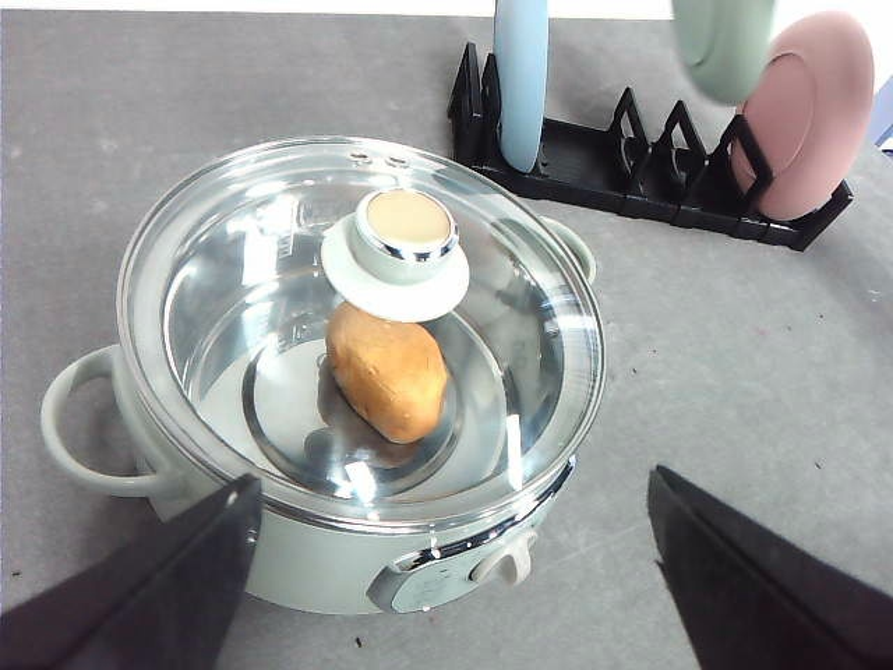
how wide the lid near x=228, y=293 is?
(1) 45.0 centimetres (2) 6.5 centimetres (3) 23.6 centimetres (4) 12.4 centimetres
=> 3
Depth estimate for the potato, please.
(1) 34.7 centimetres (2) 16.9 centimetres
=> 1
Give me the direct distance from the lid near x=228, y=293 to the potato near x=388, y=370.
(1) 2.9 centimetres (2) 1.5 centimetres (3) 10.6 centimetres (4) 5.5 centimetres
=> 3
